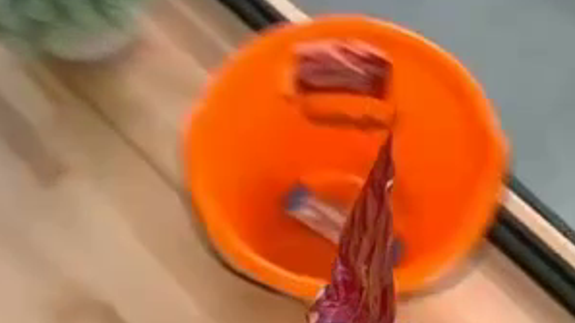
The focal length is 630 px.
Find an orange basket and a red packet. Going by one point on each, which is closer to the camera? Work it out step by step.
Orange basket: at (260, 151), depth ≈ 41.1 cm
Red packet: at (355, 302), depth ≈ 11.2 cm
Compare the depths: 11.2 < 41.1
Answer: red packet
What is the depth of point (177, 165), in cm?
47.8
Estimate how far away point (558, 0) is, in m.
1.557
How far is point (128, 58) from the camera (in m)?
0.508
